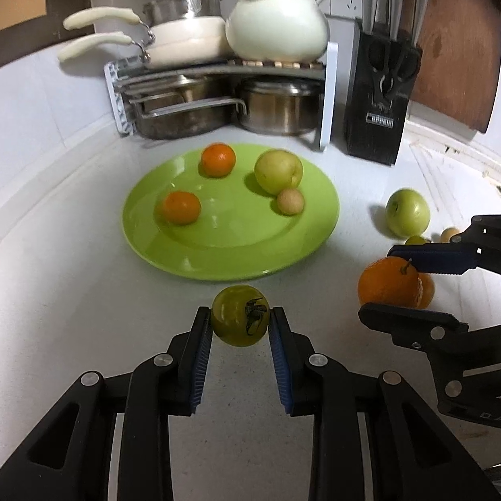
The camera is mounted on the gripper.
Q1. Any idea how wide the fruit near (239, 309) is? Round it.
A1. 0.03 m

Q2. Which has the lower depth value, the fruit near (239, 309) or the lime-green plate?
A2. The fruit

